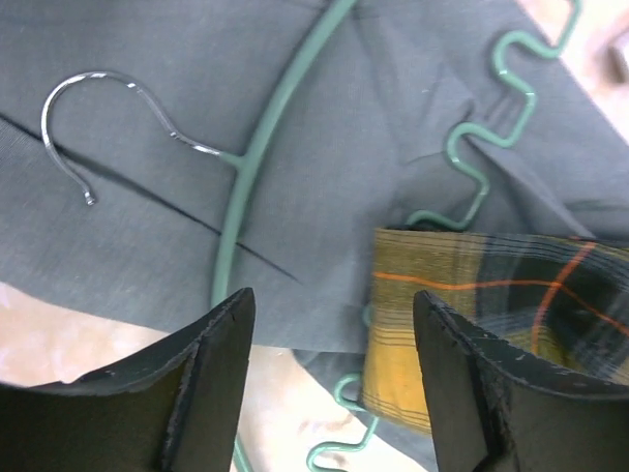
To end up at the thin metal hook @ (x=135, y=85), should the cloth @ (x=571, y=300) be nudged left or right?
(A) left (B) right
A

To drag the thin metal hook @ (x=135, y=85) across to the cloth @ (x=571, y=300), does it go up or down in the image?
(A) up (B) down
B

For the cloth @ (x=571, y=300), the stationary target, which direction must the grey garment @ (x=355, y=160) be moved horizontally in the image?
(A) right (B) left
A

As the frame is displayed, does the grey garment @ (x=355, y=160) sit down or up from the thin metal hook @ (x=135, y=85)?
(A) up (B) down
B

